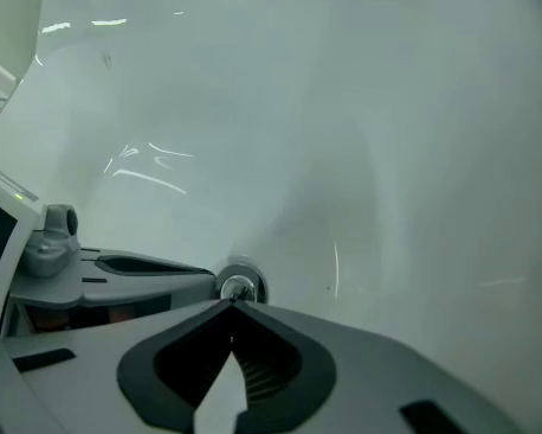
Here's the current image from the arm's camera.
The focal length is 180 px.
> Estimate the distance that separates the point at (214, 148) and the point at (207, 155). Give it in cm.
approx. 1.3 cm
> Estimate the distance that separates the point at (70, 139) and the point at (144, 363). Give it in cm.
approx. 71.5 cm
> Estimate the distance that separates the point at (218, 157) and the point at (278, 325). Give it in cm.
approx. 19.4 cm
> At what distance from the camera does the point at (278, 325) appear? Give it in cm.
approx. 7.4 cm
